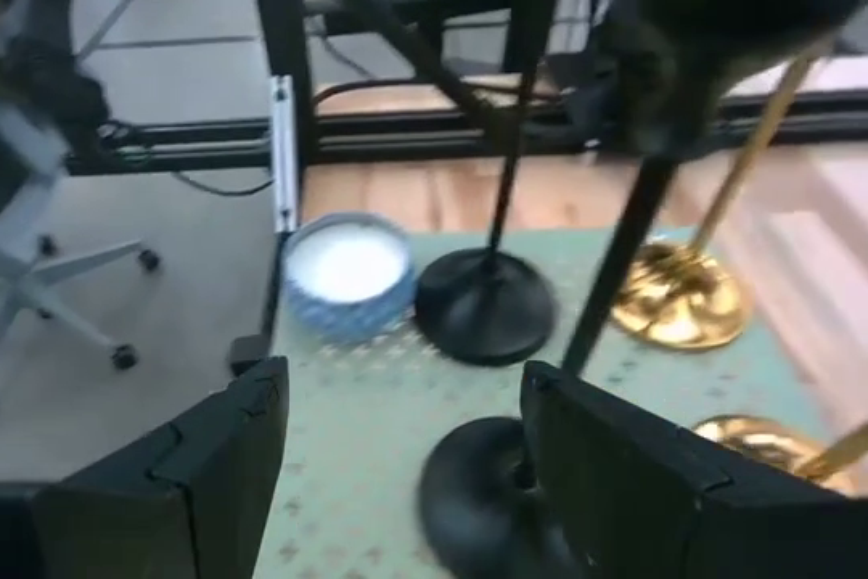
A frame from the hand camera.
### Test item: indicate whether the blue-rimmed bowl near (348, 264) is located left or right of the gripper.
left

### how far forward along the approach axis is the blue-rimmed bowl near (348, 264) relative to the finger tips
about 12.9 cm

